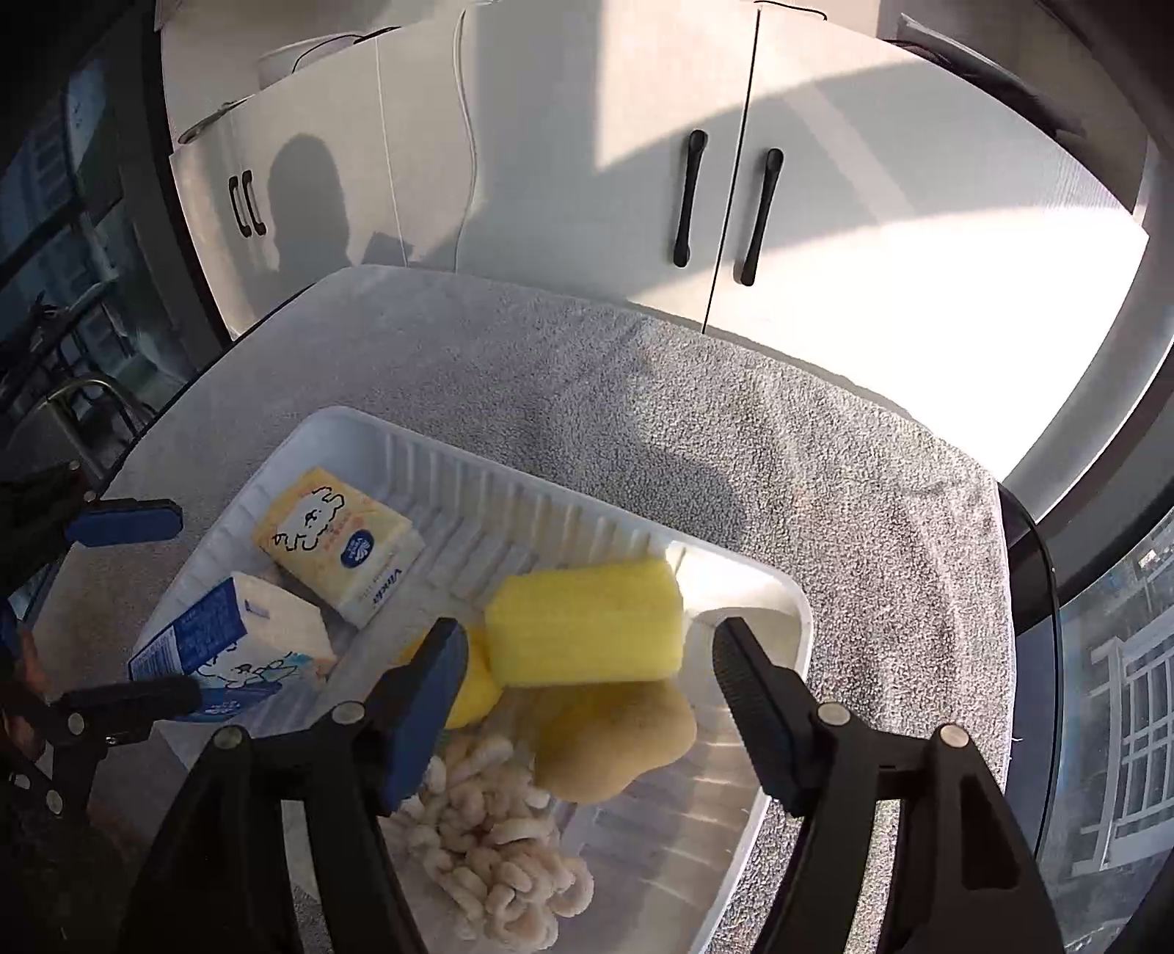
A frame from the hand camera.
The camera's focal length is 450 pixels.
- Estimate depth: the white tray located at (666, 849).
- 132 millimetres from the camera.
